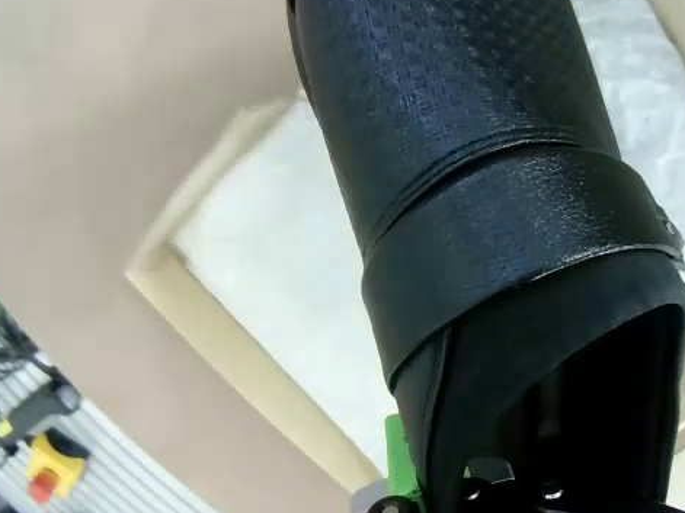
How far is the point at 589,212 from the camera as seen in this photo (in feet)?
0.288

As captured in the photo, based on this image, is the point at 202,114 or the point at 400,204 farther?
the point at 202,114

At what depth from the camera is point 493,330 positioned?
88 millimetres

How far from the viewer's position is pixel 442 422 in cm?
9.2

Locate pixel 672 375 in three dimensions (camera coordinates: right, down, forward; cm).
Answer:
(7.4, 2.6, 10.0)

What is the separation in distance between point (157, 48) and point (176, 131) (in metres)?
0.068

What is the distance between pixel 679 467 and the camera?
432 mm

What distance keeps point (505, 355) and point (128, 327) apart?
1.441 ft

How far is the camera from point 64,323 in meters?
0.467

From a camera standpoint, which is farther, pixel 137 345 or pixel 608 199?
pixel 137 345

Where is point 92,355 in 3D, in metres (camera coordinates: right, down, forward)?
(-0.250, 0.094, 0.476)

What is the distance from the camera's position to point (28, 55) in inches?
15.06

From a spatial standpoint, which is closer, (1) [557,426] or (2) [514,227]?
(2) [514,227]

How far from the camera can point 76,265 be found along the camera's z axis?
1.456 ft

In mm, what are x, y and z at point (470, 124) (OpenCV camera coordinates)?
(24, -26, 97)

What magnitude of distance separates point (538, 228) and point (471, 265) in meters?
0.014

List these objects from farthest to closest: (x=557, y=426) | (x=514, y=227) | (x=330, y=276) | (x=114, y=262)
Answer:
(x=114, y=262) > (x=330, y=276) > (x=557, y=426) > (x=514, y=227)

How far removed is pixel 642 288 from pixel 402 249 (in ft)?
0.152

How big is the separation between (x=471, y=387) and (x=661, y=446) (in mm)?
60

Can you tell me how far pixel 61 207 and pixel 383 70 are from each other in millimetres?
413

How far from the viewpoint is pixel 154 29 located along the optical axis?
1.205ft

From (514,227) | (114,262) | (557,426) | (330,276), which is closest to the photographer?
(514,227)

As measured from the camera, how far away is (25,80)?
391 mm
